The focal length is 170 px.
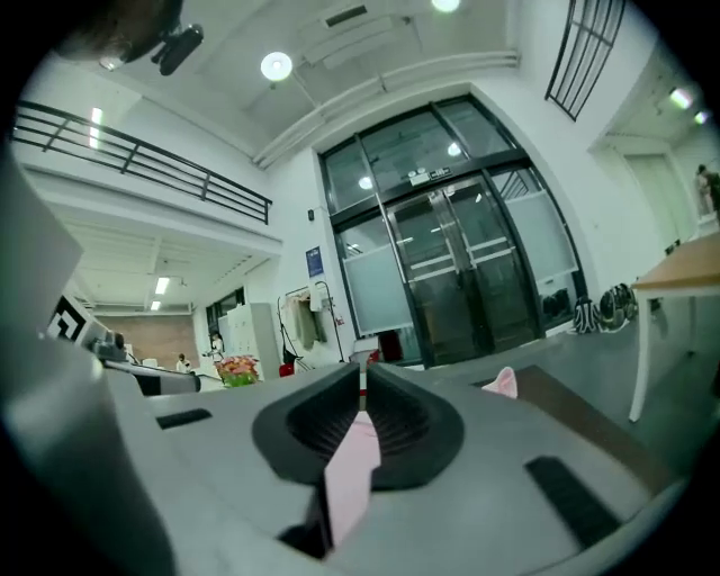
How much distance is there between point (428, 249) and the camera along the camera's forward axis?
2.25m

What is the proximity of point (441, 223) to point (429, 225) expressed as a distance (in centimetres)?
17.7

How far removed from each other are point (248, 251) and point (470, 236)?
11.086ft

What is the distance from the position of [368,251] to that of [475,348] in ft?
6.83

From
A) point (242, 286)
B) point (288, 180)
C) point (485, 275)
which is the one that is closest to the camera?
point (485, 275)

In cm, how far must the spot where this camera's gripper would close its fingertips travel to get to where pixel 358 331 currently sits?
260.1

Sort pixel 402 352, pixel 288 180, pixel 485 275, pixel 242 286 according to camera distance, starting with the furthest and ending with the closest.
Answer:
pixel 242 286
pixel 288 180
pixel 402 352
pixel 485 275

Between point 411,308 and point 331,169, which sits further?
point 331,169

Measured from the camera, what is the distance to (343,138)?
9.714ft

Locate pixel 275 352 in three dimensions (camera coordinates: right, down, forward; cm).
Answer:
(-159.6, 130.8, 276.8)

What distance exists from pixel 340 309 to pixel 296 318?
620 mm

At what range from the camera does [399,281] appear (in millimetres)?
2425

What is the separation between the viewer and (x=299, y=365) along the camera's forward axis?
2.10 m

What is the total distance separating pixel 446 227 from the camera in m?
2.16

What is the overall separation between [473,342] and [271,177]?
502.5 cm

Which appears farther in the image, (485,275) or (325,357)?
(325,357)

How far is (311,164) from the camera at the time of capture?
9.437ft

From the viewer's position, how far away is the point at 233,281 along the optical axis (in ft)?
11.77

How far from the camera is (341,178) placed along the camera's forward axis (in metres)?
3.02

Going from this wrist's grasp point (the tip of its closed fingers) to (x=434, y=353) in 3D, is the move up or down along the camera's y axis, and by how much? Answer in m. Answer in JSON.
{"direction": "down", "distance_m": 0.941}

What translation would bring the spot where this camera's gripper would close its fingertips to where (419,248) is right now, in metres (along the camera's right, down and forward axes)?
(0.807, -0.523, 2.199)

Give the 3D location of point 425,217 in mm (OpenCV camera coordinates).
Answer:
(914, -917, 2279)

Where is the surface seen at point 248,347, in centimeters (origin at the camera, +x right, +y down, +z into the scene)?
(-203.3, 117.2, 257.4)

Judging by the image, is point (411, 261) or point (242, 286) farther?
point (242, 286)

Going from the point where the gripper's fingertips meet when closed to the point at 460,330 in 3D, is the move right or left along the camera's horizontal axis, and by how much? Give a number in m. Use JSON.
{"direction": "right", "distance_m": 1.302}

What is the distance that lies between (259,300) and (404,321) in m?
2.84

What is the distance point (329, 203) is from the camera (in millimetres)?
2985
